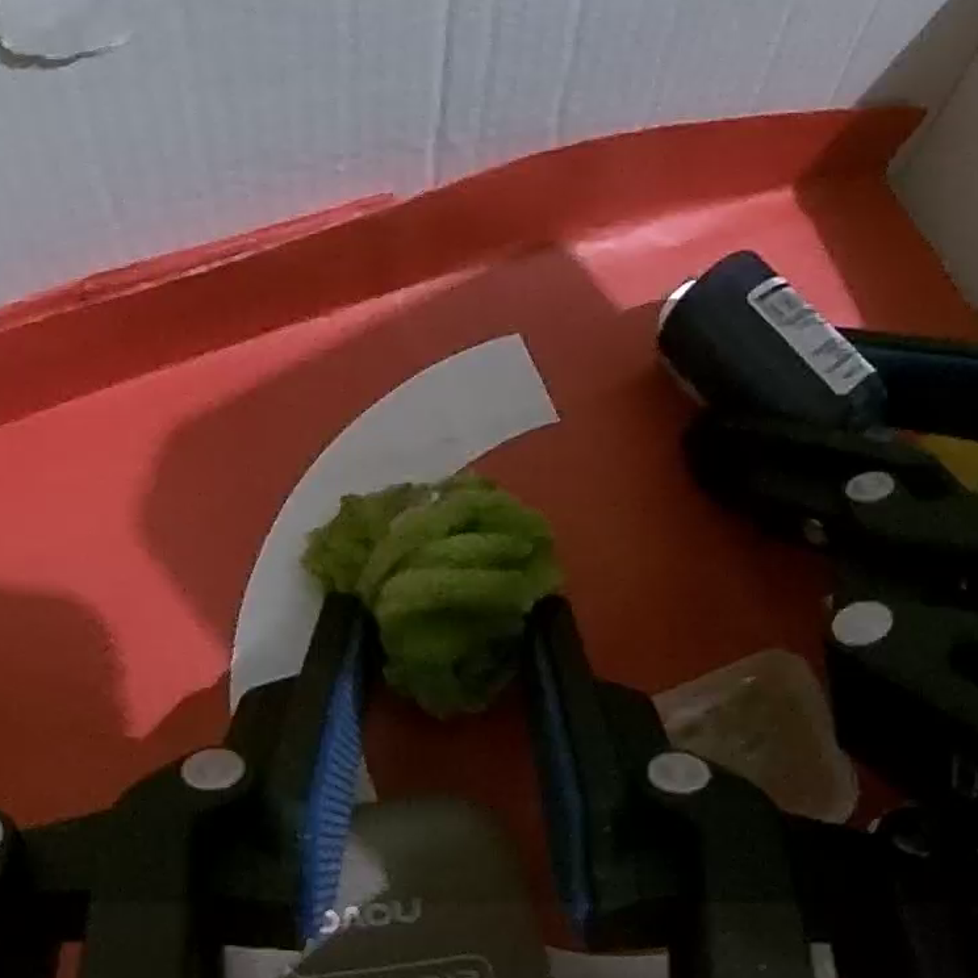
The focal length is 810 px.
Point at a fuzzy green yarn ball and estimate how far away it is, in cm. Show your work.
Position in the image: (441, 558)
Endpoints: (380, 652), (496, 484)
Size in pixels = √((496 - 380)² + (652 - 484)²) = 204 px
Physical size ≈ 3.1 cm
Depth = focal length × physical size / size in pixels = 810 × 3.1 / 204 = 12.3 cm
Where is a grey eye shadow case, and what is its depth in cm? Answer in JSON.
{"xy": [408, 965], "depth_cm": 8.7}
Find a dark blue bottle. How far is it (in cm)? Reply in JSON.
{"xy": [749, 327], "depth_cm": 13.3}
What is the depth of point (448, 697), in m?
0.12
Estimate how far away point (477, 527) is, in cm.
12.0
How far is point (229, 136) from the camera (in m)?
0.11
